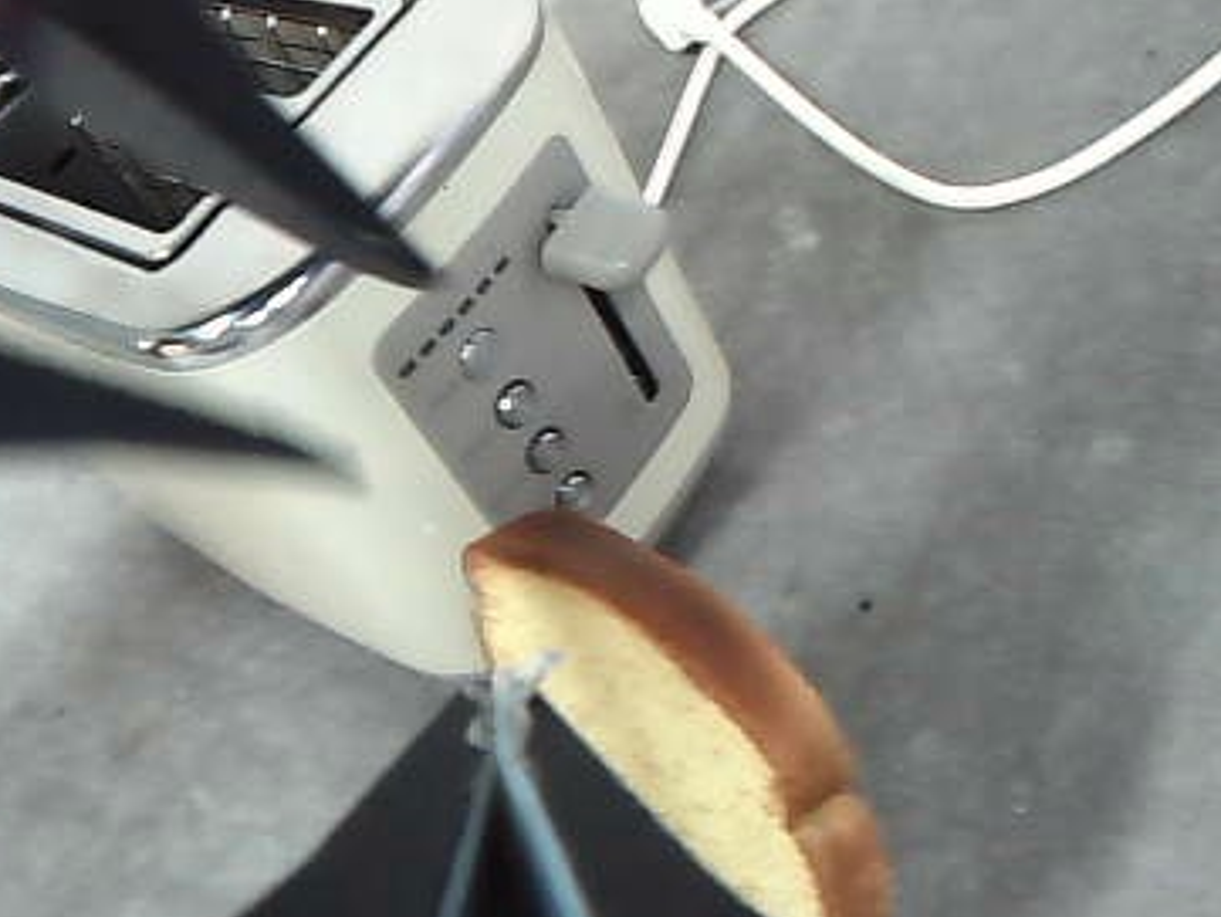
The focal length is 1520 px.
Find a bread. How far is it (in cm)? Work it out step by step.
Pixel: (674, 685)
Edge pixels: (503, 528), (892, 899)
Span in pixels = sqrt((892 - 503)^2 + (899 - 528)^2) = 538 px
Actual span ≈ 11.2 cm
Distance = focal length * actual span / span in pixels = 1520 * 11.2 / 538 = 31.6 cm
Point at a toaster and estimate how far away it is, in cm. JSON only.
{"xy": [478, 397], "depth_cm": 40.1}
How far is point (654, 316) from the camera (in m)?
0.444
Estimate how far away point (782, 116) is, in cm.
60.7
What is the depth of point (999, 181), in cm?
53.3
